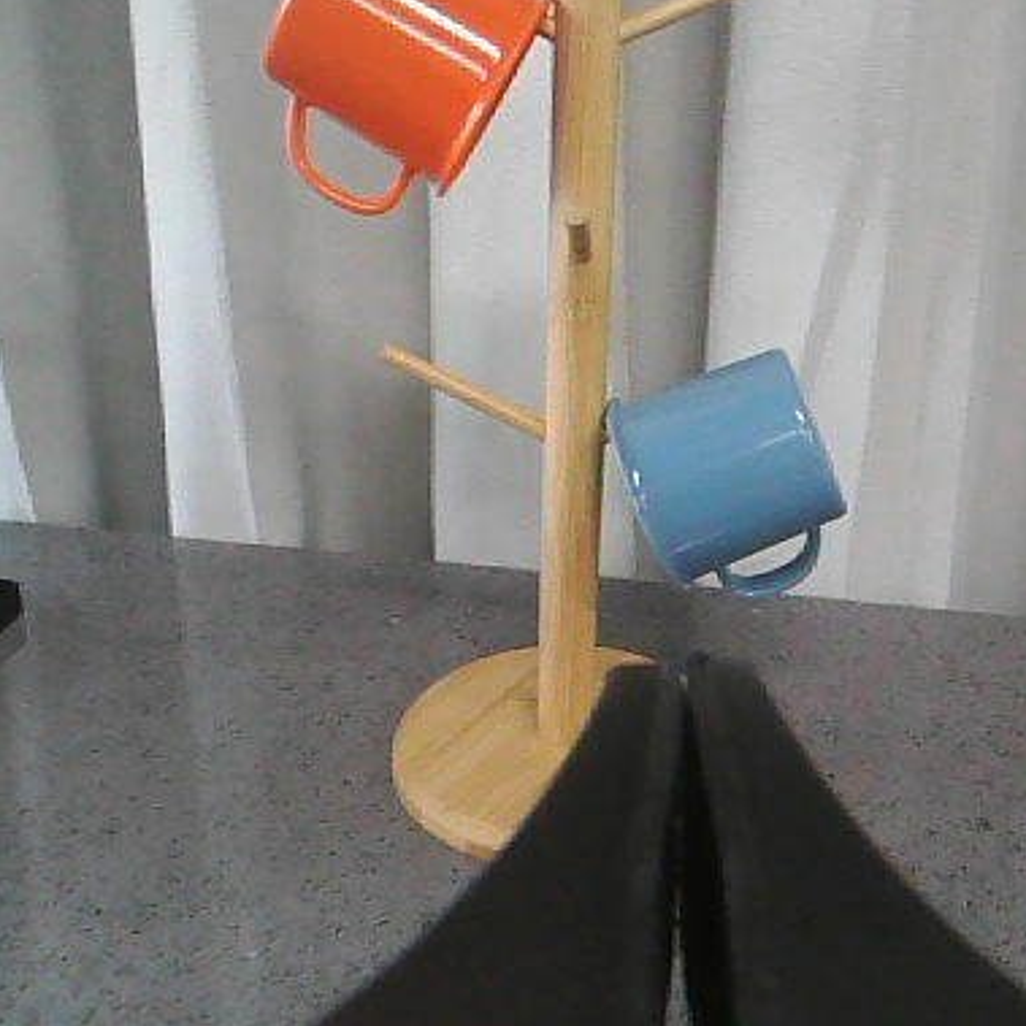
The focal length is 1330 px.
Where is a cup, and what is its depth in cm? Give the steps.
Pixel: (402, 36)
Edge pixels: (279, 8), (485, 123)
Size in pixels = sqrt((485 - 279)^2 + (123 - 8)^2) = 236 px
Actual size: about 7.2 cm
Depth = focal length * actual size / size in pixels = 1330 * 7.2 / 236 = 40.6 cm
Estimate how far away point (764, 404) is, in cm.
46.1
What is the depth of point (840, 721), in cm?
56.4
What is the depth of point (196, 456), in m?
0.67
